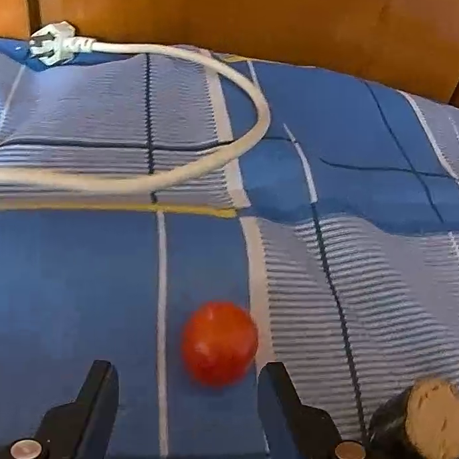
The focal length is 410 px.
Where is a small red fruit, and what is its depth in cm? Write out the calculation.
Location: (218, 333)
Endpoints: (219, 302), (219, 386)
Size in pixels = 386 − 302 = 84 px
True size ≈ 2.9 cm
Distance from the camera = focal length × true size / size in pixels = 410 × 2.9 / 84 = 14.2 cm
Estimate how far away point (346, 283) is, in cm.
17.4
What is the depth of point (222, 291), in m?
0.162
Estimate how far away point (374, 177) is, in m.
0.219
